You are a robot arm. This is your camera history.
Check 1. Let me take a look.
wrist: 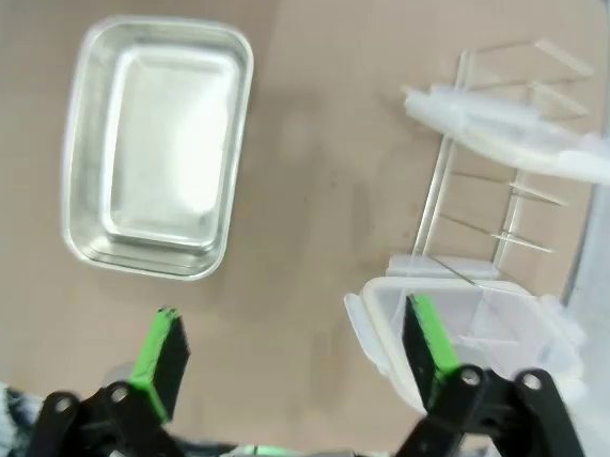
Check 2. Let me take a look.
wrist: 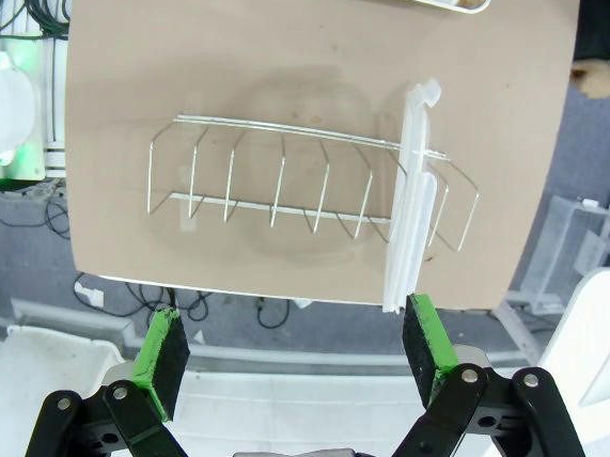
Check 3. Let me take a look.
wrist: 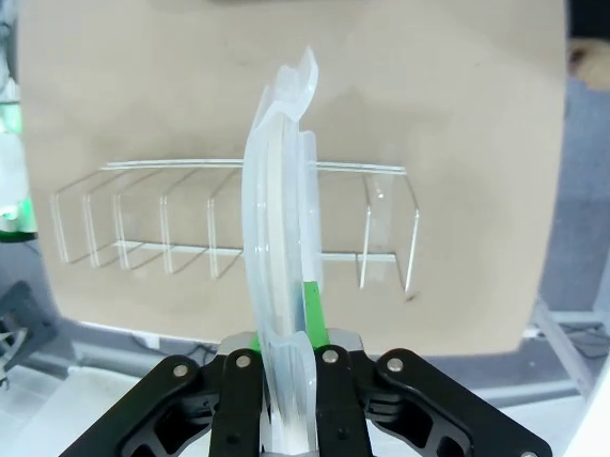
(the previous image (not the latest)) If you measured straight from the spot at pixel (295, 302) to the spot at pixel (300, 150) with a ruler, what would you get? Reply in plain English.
Looks like 122.3 cm.
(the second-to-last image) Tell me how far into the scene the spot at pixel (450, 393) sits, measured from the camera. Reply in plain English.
8.7 cm, roughly.
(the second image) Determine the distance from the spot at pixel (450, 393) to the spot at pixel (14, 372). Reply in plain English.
I'd say 174.0 cm.
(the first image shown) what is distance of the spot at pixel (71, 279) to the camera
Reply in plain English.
Close to 32.4 cm.
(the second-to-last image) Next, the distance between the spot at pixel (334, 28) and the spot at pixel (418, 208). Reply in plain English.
Close to 21.6 cm.
